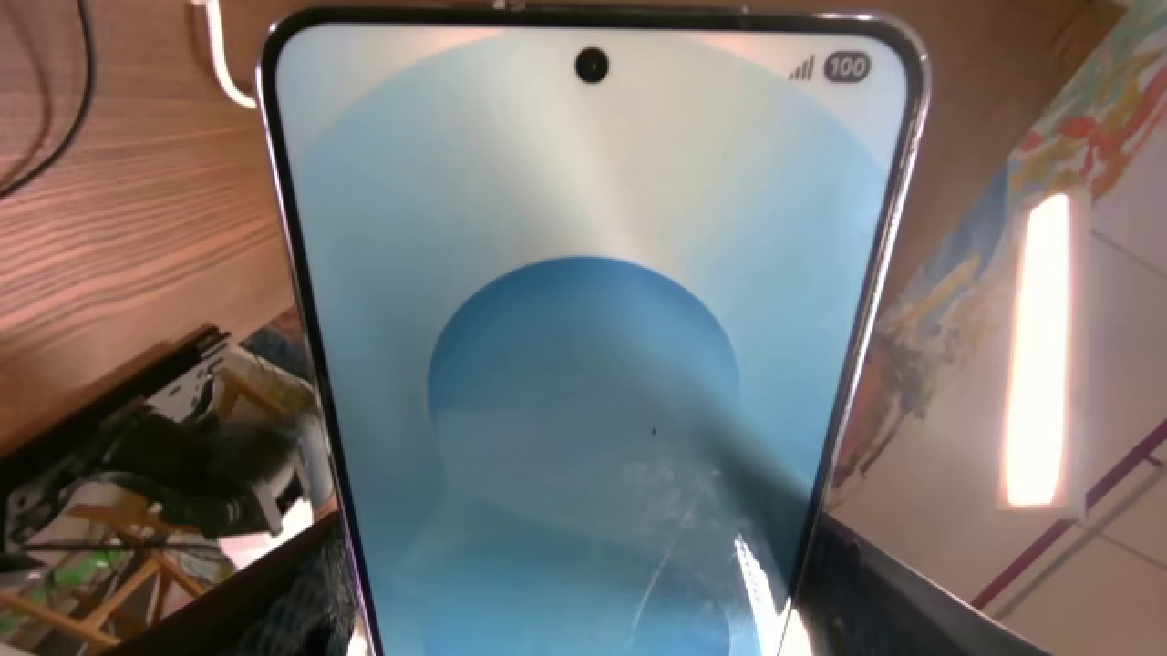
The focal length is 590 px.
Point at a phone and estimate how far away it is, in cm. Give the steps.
Pixel: (593, 188)
Edges: (307, 332), (867, 332)
Span in the image = 867 - 307 = 560 px
True span: about 7.2 cm
Depth = focal length * true span / span in the image = 590 * 7.2 / 560 = 7.6 cm
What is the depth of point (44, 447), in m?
0.42
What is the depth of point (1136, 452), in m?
1.86
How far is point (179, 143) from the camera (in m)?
0.41
